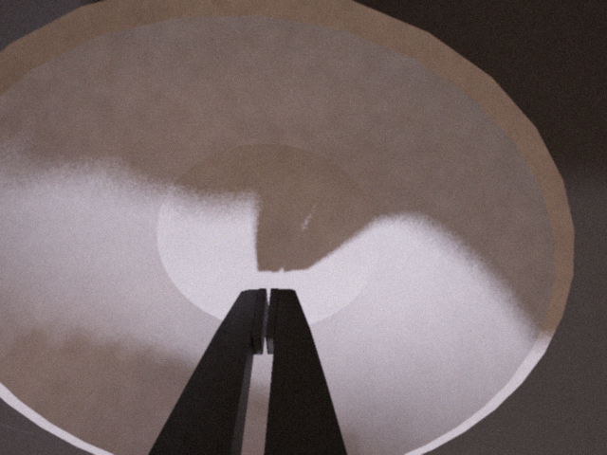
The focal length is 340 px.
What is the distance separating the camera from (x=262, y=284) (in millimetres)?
99

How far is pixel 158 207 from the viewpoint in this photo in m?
0.085

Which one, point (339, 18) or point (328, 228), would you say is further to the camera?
point (328, 228)

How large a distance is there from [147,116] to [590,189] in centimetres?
10.9

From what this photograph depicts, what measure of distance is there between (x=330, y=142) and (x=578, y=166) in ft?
0.215

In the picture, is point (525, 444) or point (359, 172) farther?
point (525, 444)

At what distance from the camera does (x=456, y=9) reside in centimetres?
6.9

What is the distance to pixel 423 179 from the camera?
0.072 m

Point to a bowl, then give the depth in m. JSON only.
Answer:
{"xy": [268, 190], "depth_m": 0.083}

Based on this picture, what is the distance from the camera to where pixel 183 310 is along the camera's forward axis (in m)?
0.100

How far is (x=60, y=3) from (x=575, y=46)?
0.350 feet

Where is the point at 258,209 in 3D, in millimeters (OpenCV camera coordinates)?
(-11, -4, 86)

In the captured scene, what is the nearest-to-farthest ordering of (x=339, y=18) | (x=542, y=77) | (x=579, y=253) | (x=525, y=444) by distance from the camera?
1. (x=339, y=18)
2. (x=542, y=77)
3. (x=579, y=253)
4. (x=525, y=444)

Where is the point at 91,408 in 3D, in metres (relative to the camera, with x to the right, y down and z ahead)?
(-0.052, 0.045, 0.084)

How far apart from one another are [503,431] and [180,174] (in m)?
0.170

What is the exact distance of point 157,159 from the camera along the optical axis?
0.244ft

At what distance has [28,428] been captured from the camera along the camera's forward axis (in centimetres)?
13.9

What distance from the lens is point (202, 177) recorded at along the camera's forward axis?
8.1cm
